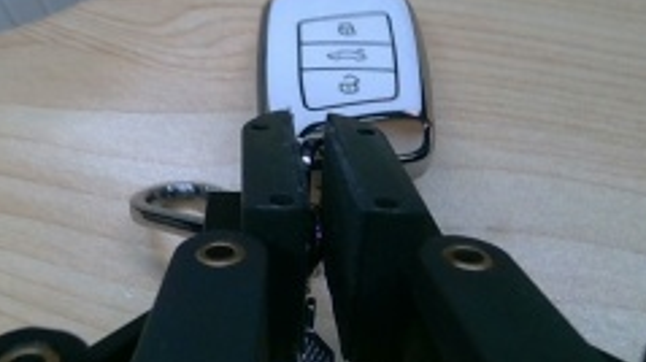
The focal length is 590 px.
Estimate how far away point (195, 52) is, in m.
0.169
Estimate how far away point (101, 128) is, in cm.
15.8
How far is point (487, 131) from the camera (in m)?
0.148
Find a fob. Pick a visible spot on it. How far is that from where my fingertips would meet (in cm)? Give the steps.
Where the fingertips would meet: at (305, 177), depth ~ 11.2 cm
Fob: at (341, 44), depth ~ 15.3 cm
Forward = object depth - fingertip depth = 15.3 - 11.2 = 4.1 cm
Right of the fingertips ~ 1.3 cm
Down from the fingertips ~ -3.2 cm
Straight-line distance = sqrt(forward**2 + right**2 + down**2) = sqrt(4.1**2 + 1.3**2 + (-3.2)**2) = 5.4 cm
